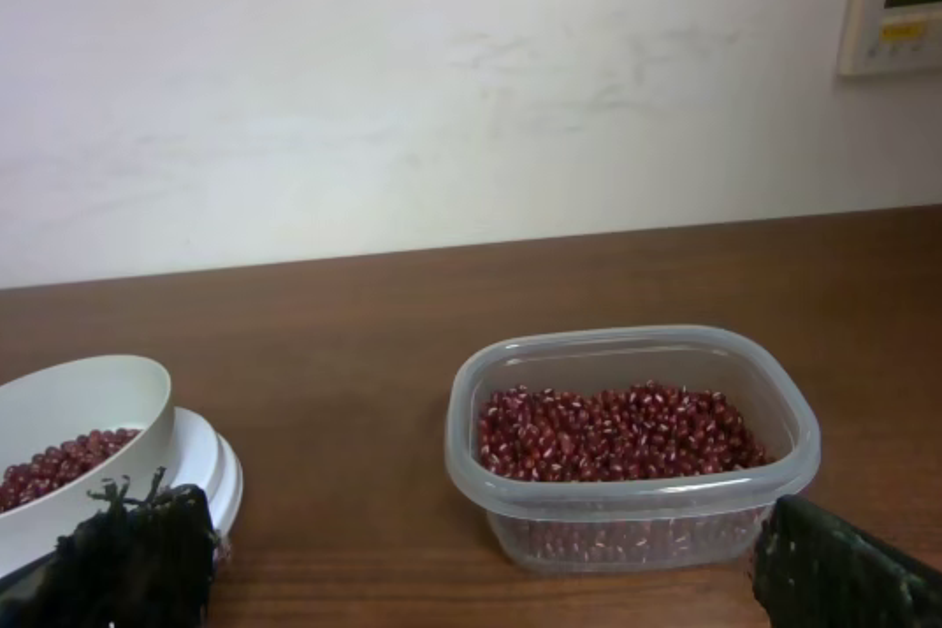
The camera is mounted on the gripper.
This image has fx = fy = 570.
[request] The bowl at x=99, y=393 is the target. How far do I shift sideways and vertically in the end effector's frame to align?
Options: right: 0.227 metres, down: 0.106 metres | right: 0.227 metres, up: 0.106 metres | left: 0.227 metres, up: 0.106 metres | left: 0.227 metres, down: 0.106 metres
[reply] left: 0.227 metres, down: 0.106 metres
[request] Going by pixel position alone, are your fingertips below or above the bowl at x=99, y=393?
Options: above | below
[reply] below
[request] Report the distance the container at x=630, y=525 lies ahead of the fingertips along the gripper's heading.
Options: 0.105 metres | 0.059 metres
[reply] 0.105 metres
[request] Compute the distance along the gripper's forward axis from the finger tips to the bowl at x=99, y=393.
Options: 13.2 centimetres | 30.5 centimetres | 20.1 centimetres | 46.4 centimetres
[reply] 20.1 centimetres
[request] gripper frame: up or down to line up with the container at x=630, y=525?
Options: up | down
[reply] down
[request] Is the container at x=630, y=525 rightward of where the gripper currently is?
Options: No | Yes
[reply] Yes
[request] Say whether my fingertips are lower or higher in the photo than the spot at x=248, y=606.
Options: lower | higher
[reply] higher
